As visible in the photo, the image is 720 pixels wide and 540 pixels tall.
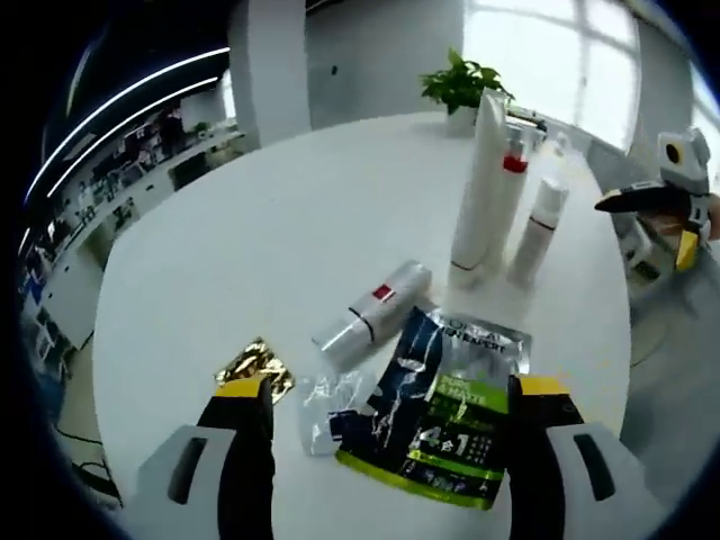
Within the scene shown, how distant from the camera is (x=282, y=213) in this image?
1.182ft

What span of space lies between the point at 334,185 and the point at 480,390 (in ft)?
1.358

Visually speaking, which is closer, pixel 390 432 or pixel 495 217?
pixel 390 432

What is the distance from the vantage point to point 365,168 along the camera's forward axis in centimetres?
49.1

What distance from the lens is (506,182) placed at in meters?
0.182

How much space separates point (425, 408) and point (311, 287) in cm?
16.4

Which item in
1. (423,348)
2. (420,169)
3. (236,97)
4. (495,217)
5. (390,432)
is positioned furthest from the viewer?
(236,97)

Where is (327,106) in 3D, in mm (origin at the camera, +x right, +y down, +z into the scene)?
(-737, -2275, 2508)

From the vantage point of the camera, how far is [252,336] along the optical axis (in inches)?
7.86

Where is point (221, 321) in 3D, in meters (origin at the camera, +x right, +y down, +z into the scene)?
(-0.175, 0.047, 0.211)

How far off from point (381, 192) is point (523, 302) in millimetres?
288

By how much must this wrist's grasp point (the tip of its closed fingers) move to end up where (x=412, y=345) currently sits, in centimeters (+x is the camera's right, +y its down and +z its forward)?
(2.7, 0.6, 6.7)

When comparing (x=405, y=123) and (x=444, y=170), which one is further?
(x=405, y=123)

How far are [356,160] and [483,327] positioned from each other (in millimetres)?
499

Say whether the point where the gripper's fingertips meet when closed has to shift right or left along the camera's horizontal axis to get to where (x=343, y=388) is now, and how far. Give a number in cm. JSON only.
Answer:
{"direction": "left", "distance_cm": 2.8}

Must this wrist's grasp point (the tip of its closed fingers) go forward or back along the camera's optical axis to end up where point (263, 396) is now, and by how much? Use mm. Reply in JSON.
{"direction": "back", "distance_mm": 43}

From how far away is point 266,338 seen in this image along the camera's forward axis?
200mm

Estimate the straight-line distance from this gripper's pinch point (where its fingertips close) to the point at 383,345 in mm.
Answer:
70

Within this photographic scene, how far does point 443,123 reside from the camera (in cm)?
104.2

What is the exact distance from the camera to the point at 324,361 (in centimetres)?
18.5

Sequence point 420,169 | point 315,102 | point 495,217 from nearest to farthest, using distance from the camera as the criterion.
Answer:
point 495,217
point 420,169
point 315,102

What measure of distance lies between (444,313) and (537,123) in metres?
1.544

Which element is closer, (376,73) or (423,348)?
(423,348)

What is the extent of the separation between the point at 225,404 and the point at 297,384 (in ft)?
0.351

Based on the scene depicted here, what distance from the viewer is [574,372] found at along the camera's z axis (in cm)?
15.8

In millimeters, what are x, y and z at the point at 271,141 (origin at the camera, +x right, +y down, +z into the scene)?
(-1213, -1480, 2072)

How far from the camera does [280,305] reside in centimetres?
22.7
